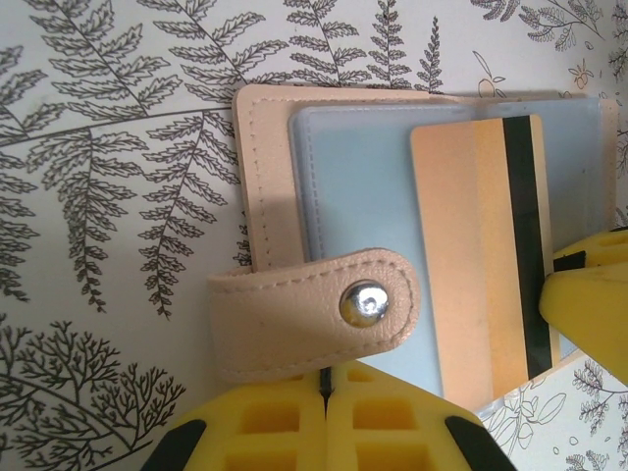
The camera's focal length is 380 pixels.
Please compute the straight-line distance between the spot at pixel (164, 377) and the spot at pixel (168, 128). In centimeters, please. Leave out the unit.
5.3

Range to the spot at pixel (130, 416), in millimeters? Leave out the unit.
78

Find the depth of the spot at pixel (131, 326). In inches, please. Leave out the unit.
3.1

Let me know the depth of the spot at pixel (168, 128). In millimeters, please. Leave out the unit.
82

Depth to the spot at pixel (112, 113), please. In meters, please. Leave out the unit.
0.076

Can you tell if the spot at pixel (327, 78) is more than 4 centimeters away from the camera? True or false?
True

